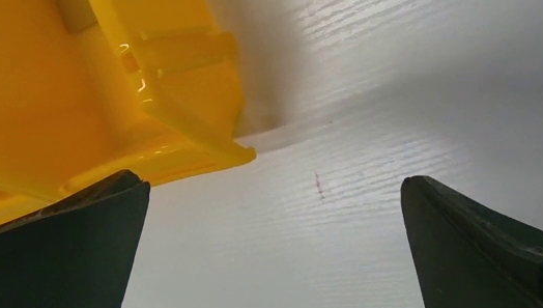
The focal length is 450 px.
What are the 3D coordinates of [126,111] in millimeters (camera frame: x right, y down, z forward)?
(-84, -25, 262)

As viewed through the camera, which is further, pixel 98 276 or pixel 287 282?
pixel 287 282

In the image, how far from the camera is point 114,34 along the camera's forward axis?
0.506ft

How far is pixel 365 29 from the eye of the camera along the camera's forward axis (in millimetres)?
197

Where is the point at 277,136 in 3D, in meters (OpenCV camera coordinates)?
(0.003, -0.009, 0.235)

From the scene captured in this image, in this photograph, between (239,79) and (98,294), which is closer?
(98,294)

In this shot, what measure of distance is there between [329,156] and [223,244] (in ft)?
0.306

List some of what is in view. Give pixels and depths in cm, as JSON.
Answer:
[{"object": "tray", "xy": [187, 83], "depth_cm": 18.0}]

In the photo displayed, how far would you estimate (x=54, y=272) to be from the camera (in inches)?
3.53

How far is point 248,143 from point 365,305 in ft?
0.352

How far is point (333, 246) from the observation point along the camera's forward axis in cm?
24.2

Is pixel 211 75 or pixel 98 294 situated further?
pixel 211 75

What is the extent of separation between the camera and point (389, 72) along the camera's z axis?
19.9 cm

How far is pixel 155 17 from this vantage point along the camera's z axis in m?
0.174

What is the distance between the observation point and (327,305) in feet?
0.840

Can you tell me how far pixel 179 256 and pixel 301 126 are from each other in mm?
129

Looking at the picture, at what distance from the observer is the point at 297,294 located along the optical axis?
26.2cm

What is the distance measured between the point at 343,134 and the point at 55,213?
0.147 metres
